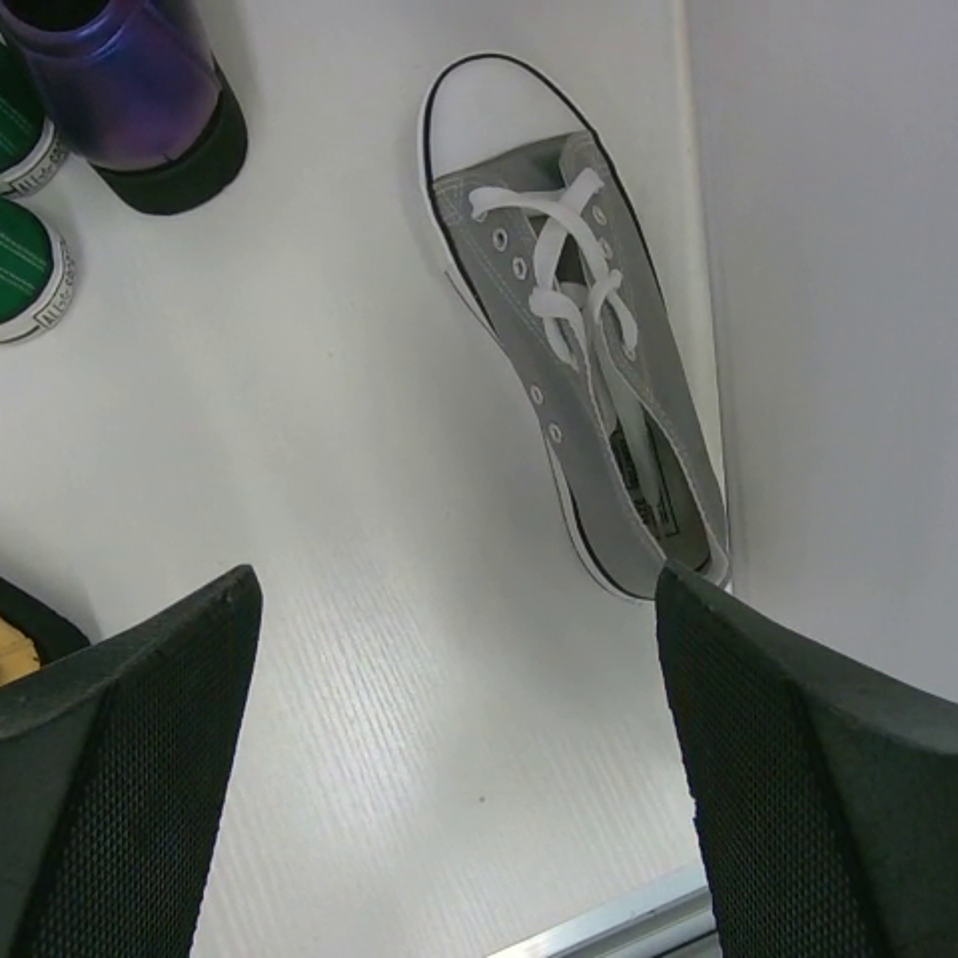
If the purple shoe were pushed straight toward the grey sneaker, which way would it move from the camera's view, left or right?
Right
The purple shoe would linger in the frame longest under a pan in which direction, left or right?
Left
